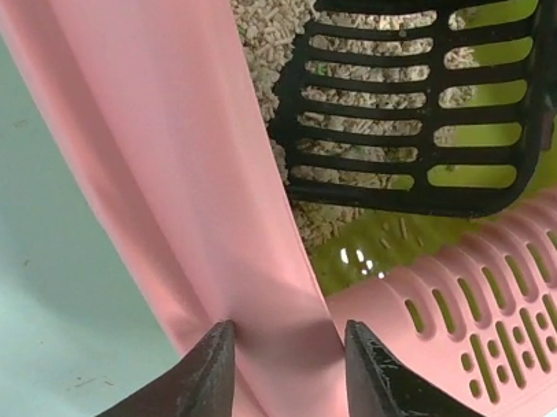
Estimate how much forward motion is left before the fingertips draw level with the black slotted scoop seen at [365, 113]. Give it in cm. 11.5 centimeters.
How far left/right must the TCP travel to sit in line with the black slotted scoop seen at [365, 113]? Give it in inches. 1.2 inches right.
